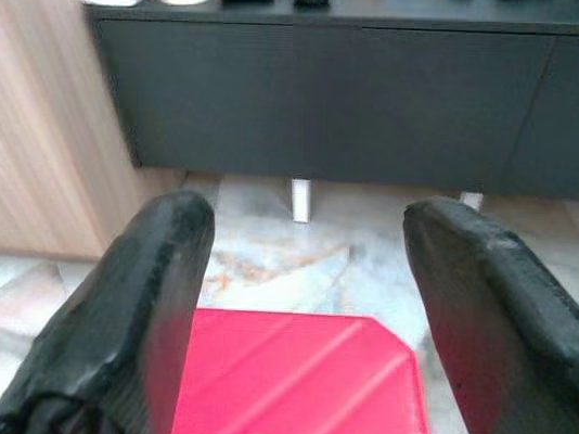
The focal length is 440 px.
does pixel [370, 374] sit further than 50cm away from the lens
nope
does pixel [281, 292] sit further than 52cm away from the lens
yep
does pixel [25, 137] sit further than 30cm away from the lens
yep
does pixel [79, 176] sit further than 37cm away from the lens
yep
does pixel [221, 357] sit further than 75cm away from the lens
nope
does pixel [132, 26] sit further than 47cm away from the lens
yep
